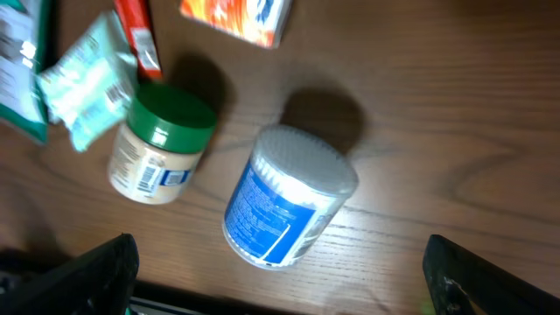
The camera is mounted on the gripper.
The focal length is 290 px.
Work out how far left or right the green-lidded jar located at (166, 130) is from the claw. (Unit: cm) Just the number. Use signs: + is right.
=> -8
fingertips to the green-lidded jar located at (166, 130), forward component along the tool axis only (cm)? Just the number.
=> 12
